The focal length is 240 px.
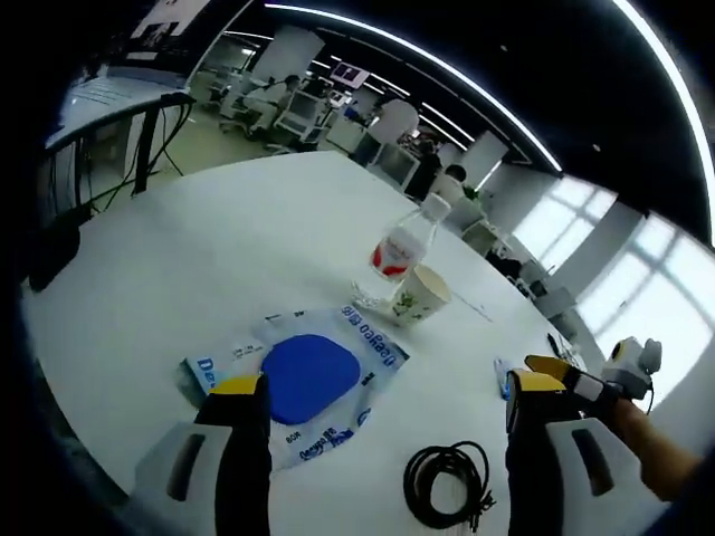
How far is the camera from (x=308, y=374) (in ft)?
0.637

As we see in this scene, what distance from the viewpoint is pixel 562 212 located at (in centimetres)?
304.0

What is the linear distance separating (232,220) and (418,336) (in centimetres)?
32.9

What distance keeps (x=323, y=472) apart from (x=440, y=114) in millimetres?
6613

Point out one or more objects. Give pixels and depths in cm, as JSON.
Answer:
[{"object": "bottle", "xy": [402, 248], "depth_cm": 27.4}]

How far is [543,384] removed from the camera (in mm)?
81

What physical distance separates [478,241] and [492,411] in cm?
301.4

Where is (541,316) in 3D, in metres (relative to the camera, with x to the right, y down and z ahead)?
(0.954, 0.240, 1.163)

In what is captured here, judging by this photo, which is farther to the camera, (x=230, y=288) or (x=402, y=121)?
(x=402, y=121)

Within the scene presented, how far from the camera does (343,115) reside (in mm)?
4381

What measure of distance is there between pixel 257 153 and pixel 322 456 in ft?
10.012

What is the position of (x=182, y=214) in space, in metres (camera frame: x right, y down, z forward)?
(-0.268, -0.083, 0.227)

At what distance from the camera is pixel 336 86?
257.9 centimetres

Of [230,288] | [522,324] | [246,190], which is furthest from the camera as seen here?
[522,324]

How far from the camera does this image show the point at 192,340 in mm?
153

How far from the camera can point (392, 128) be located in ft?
7.319

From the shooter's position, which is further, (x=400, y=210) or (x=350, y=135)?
(x=350, y=135)

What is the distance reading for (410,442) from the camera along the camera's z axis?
20.7 centimetres
